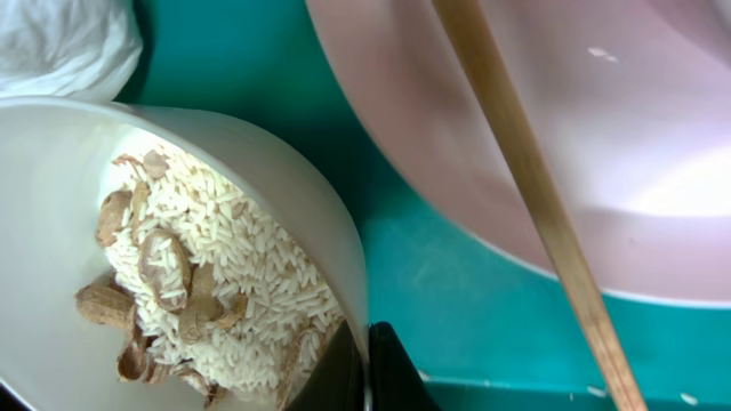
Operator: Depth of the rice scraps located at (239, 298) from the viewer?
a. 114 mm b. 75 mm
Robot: a. 114 mm
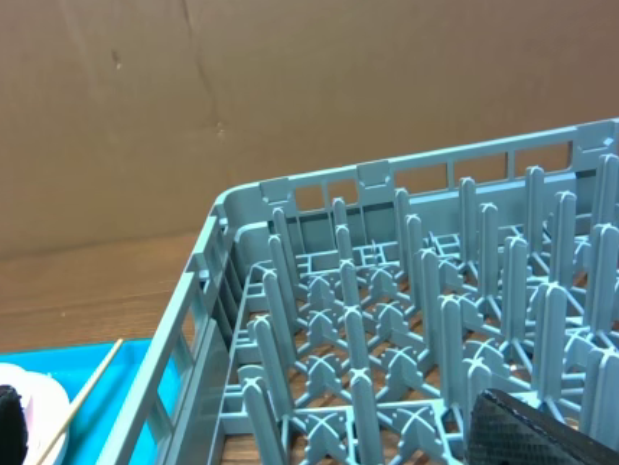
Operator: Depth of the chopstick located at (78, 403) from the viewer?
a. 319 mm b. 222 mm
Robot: a. 319 mm
